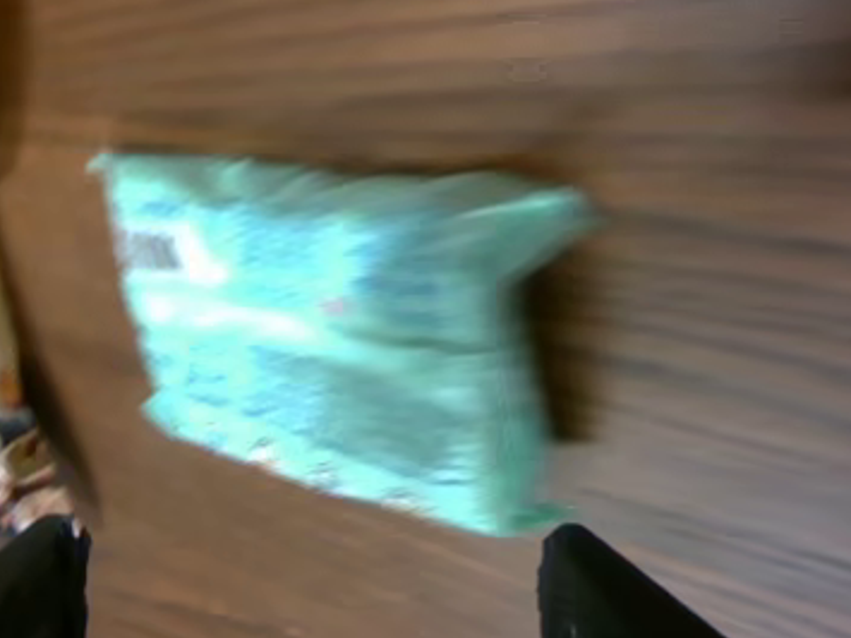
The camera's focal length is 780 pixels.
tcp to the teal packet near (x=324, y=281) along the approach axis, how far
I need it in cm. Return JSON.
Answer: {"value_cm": 6.7}
